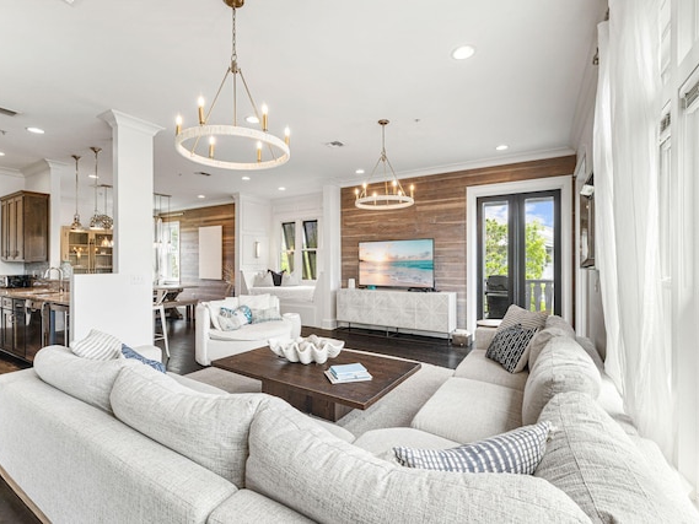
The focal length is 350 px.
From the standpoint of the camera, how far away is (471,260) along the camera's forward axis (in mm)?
5581

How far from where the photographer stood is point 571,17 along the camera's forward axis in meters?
2.30

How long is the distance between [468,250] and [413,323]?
145 centimetres

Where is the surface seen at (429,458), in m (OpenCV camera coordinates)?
(0.21, 0.52, 0.94)

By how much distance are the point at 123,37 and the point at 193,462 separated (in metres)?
2.79

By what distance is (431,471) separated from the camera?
2.68 feet

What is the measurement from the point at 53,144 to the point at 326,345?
4.58m

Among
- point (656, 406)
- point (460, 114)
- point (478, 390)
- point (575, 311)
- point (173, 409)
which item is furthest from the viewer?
point (575, 311)

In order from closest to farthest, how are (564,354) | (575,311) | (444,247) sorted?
(564,354) < (575,311) < (444,247)

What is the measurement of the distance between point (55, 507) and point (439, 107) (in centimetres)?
398

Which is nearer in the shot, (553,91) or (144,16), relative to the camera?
(144,16)

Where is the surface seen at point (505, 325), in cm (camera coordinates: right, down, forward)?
(146, 60, 333)

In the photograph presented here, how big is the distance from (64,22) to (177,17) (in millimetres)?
776

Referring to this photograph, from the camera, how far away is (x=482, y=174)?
5.49 m

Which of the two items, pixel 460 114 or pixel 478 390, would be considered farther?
pixel 460 114

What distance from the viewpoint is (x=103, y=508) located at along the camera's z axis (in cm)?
115

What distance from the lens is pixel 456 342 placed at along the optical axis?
17.6ft

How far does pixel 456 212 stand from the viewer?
5.70m

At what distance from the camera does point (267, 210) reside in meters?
8.18

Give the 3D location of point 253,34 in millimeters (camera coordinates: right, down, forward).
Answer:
(-663, -1568, 2396)

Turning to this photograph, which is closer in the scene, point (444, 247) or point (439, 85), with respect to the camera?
point (439, 85)

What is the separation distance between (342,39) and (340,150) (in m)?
2.37

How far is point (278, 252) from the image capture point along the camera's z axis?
26.6 feet
